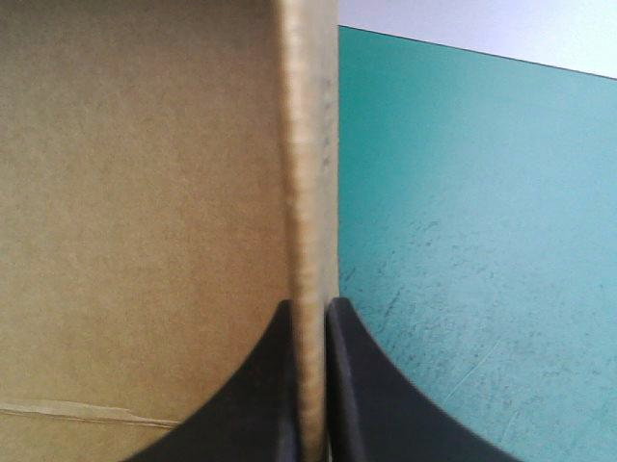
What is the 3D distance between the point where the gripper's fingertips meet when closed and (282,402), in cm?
4.8

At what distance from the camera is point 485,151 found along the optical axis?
1.566ft

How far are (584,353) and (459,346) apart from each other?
9.4cm

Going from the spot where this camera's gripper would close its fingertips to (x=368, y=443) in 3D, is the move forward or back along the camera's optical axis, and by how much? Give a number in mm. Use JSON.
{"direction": "back", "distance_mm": 59}

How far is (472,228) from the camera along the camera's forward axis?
444 millimetres

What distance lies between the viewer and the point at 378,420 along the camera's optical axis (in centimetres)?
7.0

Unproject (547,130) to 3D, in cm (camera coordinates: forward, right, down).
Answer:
(47.4, 23.6, -7.7)

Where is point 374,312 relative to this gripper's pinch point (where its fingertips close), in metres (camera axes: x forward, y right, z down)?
(0.306, 0.059, 0.061)

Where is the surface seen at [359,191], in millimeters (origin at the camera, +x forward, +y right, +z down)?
(488, 53, -18)

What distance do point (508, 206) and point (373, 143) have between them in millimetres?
149

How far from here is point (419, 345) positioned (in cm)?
40.8

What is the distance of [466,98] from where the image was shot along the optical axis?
51.1 cm

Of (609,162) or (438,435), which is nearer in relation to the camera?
(438,435)

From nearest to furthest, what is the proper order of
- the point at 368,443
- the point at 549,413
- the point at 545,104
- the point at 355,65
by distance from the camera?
the point at 368,443
the point at 549,413
the point at 545,104
the point at 355,65

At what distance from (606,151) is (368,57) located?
0.270 meters

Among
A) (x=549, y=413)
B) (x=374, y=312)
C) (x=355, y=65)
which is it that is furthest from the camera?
(x=355, y=65)

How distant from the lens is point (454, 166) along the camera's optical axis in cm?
47.7

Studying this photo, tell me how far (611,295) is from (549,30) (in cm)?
28.9

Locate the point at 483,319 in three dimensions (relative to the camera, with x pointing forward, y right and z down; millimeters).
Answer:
(406, 149, 94)

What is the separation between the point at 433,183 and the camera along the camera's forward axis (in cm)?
47.4

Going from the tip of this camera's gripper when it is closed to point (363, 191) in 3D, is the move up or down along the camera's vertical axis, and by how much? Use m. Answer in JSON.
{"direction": "up", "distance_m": 0.050}

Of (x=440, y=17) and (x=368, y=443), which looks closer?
(x=368, y=443)

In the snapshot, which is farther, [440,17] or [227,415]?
[440,17]

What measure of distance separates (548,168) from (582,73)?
0.403ft

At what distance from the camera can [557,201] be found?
439 millimetres

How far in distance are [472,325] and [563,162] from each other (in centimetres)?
18.3

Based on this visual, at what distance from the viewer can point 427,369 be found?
39.8 cm
